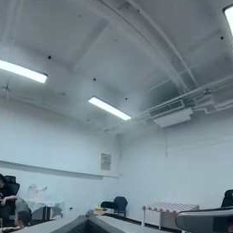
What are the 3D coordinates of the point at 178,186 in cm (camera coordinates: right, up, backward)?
(183.1, -181.4, -316.1)

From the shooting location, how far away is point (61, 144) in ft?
11.28

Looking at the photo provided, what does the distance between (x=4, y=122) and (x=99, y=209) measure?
322.4 centimetres

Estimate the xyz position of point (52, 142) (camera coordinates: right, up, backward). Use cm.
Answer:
(-181.8, -69.6, -328.4)

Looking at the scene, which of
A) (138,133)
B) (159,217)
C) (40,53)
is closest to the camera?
(40,53)

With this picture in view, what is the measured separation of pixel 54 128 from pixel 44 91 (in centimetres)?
111.9

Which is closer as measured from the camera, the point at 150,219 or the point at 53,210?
the point at 53,210

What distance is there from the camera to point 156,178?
3.65 m

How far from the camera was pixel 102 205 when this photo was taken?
2583 millimetres

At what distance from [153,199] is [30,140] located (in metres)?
4.02

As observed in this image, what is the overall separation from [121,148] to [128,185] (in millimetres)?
1477

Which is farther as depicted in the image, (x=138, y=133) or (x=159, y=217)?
(x=138, y=133)

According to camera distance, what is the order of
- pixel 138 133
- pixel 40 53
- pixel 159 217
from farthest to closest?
pixel 138 133, pixel 159 217, pixel 40 53

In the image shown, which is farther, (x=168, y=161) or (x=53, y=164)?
(x=168, y=161)

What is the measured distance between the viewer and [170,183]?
333.8 centimetres

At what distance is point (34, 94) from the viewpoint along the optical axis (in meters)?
3.14

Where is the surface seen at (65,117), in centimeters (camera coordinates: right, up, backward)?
(-161.3, 2.1, -388.0)

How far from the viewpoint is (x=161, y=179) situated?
3543 mm

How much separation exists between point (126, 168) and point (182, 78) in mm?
3353

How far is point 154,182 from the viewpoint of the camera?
3.62m

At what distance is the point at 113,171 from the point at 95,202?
1335 mm

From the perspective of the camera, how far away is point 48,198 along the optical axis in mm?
2606

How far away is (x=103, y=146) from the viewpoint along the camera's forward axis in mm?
4576
